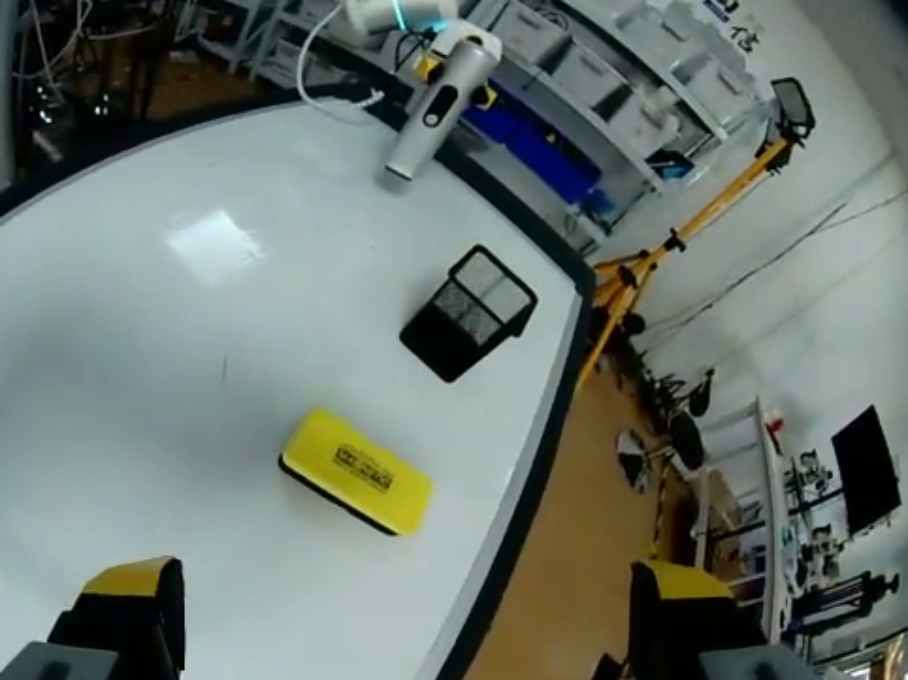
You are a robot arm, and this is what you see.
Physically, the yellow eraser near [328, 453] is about 10 centimeters in length.
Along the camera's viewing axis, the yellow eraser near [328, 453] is 27 centimeters out.
